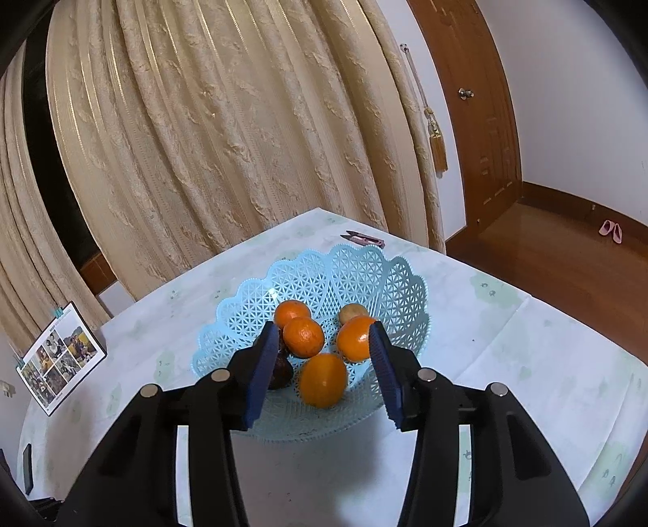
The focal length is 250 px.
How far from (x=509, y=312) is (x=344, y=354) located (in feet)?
0.523

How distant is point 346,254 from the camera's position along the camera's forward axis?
271 mm

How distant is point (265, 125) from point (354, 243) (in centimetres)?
55.1

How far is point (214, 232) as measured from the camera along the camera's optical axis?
2.086ft

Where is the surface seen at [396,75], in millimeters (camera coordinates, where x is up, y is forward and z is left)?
(667, 654, -263)

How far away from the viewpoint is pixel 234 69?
0.557 meters

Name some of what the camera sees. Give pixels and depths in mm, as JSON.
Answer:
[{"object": "orange mandarin", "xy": [322, 379], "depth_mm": 164}, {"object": "basket", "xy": [376, 275], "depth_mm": 245}, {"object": "small tan fruit", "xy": [352, 313], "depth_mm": 226}]

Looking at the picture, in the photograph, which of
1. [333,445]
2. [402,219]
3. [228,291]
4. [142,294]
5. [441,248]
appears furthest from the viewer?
[441,248]

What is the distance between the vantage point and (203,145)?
62.4 cm

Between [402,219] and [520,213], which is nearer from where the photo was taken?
[402,219]

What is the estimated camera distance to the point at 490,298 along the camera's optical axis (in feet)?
0.666

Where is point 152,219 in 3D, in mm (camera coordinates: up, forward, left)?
(121, 537, 444)

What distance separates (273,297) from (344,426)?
193 mm

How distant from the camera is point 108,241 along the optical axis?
0.525 meters

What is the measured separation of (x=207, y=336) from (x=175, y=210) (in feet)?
1.983

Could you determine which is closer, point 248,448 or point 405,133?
point 248,448

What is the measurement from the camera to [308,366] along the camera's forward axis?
0.175 metres

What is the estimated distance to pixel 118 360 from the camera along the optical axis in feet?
1.064
